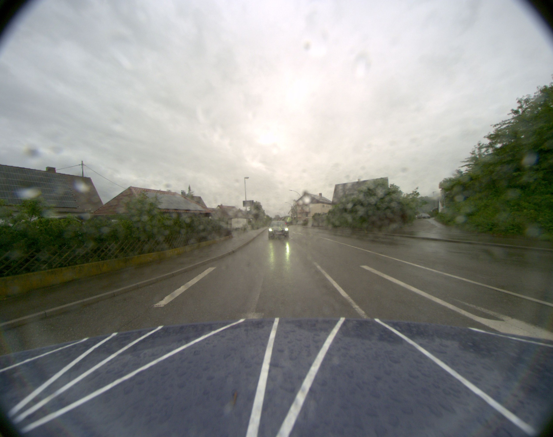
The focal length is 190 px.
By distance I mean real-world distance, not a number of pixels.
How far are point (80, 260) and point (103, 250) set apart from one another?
0.60 m

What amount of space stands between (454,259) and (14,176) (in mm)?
35769

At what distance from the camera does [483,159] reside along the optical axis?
1692cm

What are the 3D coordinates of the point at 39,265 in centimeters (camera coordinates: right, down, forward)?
(-597, 112, 487)

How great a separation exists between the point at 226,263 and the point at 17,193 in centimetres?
2594

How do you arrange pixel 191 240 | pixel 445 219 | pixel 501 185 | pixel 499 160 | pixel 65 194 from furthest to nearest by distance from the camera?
pixel 65 194 > pixel 445 219 > pixel 501 185 > pixel 499 160 > pixel 191 240

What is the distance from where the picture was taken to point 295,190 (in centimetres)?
5316

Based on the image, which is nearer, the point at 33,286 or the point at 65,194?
the point at 33,286

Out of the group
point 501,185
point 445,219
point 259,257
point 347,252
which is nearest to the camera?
point 259,257

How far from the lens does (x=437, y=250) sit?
30.0ft

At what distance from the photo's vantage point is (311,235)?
19.4m

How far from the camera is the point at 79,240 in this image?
229 inches

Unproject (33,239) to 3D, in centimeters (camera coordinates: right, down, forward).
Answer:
(-614, 47, 489)

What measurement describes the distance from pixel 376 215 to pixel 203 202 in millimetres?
45804

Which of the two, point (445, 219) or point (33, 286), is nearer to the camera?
point (33, 286)

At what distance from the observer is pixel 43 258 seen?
4.98m

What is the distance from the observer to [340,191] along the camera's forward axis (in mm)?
40702

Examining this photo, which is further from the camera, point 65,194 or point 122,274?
point 65,194

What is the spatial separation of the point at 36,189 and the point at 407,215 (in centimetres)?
4152

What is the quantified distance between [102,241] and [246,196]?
2254cm

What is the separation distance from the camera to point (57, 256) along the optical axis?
5447 millimetres

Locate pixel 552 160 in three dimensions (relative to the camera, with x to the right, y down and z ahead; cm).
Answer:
(1400, -304, 989)

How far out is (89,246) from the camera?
19.4 feet
